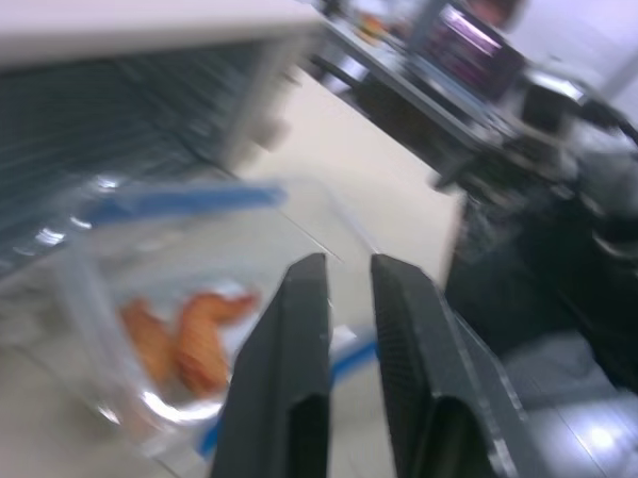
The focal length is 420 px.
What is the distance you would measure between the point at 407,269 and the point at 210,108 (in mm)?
354

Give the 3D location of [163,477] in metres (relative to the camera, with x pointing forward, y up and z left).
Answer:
(0.218, -0.126, 0.082)

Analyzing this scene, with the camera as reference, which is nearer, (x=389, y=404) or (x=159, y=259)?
(x=389, y=404)

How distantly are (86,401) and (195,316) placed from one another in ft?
0.27

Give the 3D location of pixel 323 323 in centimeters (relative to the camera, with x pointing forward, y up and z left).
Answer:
(6.9, -1.4, -0.1)

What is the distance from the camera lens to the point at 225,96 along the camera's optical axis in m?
0.38

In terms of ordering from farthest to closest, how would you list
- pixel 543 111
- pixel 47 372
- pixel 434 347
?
1. pixel 543 111
2. pixel 47 372
3. pixel 434 347

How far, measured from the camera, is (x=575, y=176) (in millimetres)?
327

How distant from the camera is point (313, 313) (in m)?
0.07

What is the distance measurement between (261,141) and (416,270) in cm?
39.7

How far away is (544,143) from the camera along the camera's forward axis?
1.035 feet

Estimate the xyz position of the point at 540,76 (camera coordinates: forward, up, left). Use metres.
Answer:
(0.301, 0.118, -0.161)

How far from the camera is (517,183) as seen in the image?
14.06 inches

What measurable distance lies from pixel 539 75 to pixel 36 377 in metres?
0.37

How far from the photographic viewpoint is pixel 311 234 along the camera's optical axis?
15.66 inches

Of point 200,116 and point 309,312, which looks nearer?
point 309,312

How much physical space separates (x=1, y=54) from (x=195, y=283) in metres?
0.19

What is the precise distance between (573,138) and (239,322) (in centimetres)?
28.2

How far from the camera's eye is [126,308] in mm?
266

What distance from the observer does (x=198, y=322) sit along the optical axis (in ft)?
0.93

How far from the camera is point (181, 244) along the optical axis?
32.3 cm

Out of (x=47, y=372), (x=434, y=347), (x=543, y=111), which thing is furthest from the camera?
(x=543, y=111)
